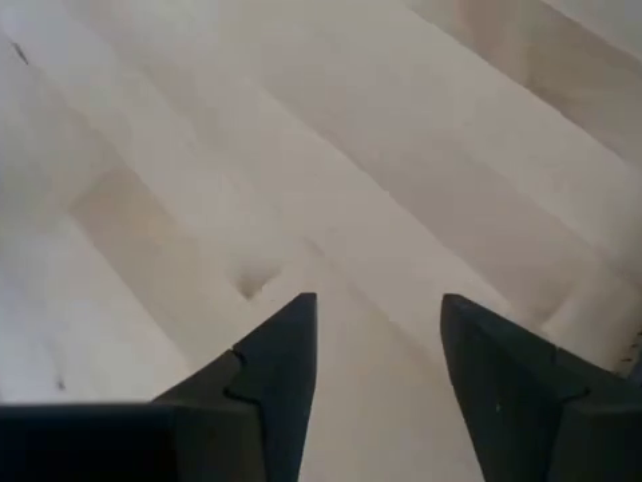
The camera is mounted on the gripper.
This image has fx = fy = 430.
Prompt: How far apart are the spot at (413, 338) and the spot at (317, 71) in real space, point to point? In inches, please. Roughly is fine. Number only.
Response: 6

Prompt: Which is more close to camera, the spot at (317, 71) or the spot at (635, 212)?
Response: spot at (635, 212)

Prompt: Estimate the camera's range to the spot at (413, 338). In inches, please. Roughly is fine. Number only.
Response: 8

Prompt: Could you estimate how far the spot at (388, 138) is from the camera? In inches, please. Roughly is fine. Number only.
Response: 9

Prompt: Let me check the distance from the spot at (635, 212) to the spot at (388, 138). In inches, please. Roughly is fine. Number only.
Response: 5

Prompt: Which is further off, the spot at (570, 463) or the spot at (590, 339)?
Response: spot at (590, 339)

